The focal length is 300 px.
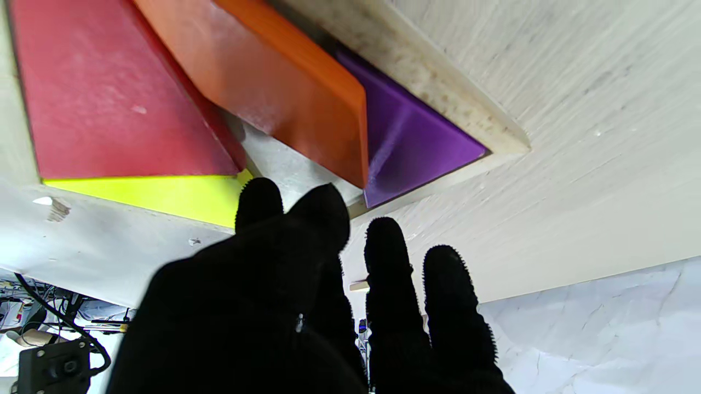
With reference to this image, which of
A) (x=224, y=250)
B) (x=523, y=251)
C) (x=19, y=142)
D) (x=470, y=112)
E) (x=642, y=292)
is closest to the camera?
(x=224, y=250)

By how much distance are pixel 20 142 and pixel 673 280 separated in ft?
1.880

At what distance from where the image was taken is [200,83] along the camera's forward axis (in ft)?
0.270

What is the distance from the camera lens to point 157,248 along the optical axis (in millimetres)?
262

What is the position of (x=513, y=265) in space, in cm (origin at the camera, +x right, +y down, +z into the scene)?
(17.2, 6.1, 30.0)

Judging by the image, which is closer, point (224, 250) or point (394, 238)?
point (224, 250)

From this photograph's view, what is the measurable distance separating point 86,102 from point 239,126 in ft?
0.142

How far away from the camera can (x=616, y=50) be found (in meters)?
0.086

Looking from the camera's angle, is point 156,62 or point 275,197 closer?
point 156,62

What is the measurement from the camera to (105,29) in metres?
0.068

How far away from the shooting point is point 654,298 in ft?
1.161

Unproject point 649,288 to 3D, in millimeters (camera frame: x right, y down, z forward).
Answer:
(377, 104, 361)

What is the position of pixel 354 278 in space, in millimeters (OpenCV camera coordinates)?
(14, 91, 367)

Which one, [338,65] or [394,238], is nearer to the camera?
[338,65]

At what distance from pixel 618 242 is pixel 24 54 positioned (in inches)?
13.82

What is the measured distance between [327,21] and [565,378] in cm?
59.1

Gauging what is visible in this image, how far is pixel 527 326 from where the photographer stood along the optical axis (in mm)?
520

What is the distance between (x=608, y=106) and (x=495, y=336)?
60.0 cm

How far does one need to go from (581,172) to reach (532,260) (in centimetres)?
17.1

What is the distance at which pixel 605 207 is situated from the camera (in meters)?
0.180

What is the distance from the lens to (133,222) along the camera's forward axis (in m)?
0.208

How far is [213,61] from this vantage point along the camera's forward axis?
7.5cm

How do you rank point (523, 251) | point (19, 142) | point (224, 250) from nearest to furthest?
point (224, 250) < point (19, 142) < point (523, 251)
